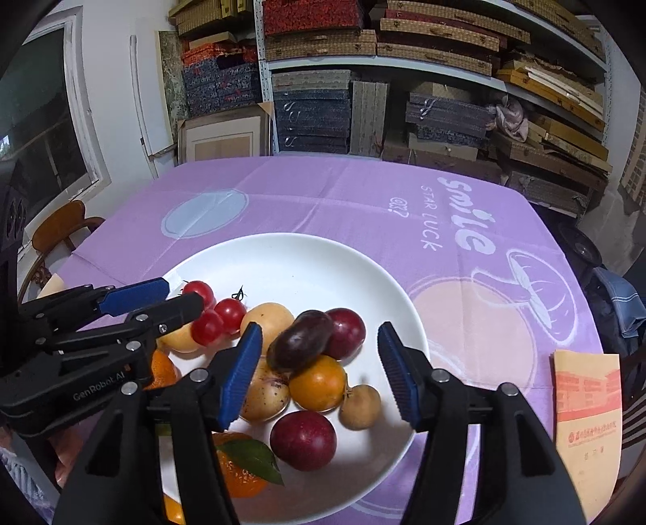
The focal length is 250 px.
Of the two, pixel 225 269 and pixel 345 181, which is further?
pixel 345 181

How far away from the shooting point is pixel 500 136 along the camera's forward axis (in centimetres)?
82.4

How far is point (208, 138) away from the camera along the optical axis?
3.800 ft

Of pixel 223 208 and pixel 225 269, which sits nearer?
pixel 225 269

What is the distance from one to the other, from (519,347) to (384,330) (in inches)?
7.61

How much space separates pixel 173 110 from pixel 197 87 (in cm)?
20.4

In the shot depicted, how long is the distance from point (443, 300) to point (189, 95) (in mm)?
1722

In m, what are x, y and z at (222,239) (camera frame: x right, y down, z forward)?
(-0.134, -0.036, 0.323)

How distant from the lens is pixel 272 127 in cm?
111.2

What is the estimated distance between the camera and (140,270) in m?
0.286

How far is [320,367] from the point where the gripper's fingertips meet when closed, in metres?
0.030

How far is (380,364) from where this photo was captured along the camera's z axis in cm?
17.6

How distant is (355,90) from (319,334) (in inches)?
47.01

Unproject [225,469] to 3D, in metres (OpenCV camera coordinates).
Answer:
(-0.050, 0.109, 0.093)

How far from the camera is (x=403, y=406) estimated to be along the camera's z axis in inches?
2.69

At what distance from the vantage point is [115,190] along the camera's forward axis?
958mm

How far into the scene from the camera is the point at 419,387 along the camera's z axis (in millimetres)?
67

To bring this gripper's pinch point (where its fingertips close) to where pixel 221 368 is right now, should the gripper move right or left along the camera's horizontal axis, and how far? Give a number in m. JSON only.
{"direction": "left", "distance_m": 0.037}

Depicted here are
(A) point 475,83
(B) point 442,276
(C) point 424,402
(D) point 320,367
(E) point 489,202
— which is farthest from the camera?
(A) point 475,83

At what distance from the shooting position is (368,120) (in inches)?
40.93

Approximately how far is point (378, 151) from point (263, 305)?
116.3 cm

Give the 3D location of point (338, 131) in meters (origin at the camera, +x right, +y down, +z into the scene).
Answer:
(0.098, -0.668, 1.106)

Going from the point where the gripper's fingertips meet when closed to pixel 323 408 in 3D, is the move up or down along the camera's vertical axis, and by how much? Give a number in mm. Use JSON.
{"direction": "down", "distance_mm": 52}

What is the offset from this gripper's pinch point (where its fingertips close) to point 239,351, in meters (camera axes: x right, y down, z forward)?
(-0.033, -0.002, -0.037)

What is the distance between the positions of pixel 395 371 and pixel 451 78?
1.340 m

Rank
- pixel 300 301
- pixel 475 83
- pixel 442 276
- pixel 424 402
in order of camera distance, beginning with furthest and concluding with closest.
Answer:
pixel 475 83 → pixel 442 276 → pixel 300 301 → pixel 424 402

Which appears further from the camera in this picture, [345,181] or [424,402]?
[345,181]
